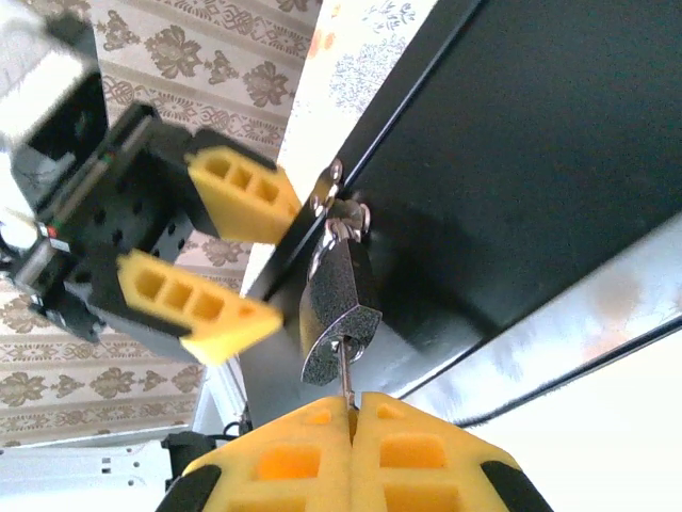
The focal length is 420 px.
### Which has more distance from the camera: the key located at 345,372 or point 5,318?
Point 5,318 lies farther out.

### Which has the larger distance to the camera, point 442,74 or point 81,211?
Probably point 81,211.

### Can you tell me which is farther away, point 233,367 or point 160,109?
The more distant is point 233,367.

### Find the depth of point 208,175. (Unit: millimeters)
Roughly 181 mm from the viewpoint.

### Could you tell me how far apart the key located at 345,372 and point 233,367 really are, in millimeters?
Around 638 mm, point to point.

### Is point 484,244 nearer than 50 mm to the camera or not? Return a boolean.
False

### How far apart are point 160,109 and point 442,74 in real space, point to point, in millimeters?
Approximately 577 mm.

